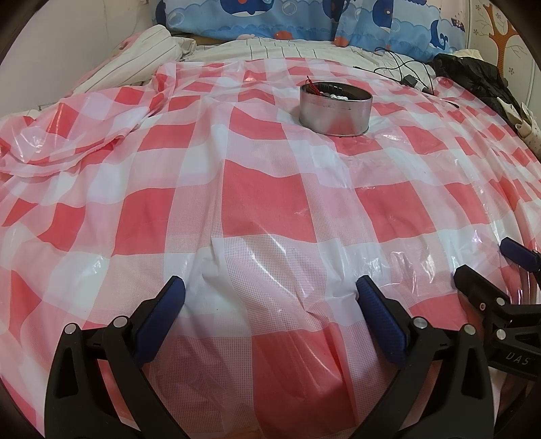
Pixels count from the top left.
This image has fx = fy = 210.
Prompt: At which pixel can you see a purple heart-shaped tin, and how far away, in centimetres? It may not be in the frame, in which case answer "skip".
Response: skip

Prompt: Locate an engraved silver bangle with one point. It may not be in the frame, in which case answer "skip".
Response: skip

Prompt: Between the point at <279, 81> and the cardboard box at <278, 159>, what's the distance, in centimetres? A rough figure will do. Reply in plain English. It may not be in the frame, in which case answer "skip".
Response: skip

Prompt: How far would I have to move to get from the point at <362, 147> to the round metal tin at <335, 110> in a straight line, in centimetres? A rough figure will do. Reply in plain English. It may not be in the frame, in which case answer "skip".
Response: Measured point to point, the point at <362, 147> and the round metal tin at <335, 110> are 5 cm apart.

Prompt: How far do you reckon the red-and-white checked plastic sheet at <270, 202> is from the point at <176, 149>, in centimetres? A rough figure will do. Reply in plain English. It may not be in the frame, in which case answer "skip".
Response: distance from the red-and-white checked plastic sheet at <270, 202> to the point at <176, 149> is roughly 11 cm

